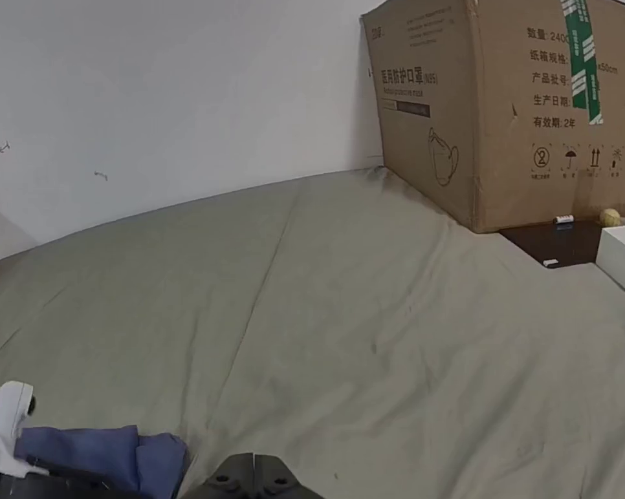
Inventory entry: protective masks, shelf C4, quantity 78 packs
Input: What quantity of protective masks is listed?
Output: The listed quantity is 78 packs.
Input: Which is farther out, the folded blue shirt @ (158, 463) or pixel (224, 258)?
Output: Pixel (224, 258)
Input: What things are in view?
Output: A cardboard box with green tape, a folded blue cloth, a greyish-green fabric cover, a dark flat object, a small round object, part of a white box, a white device at the left edge and a black gripper.
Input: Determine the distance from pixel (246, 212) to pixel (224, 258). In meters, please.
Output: 0.263 m
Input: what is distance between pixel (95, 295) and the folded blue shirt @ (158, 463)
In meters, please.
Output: 0.492 m
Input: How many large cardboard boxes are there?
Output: One
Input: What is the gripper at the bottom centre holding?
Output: Nothing visible
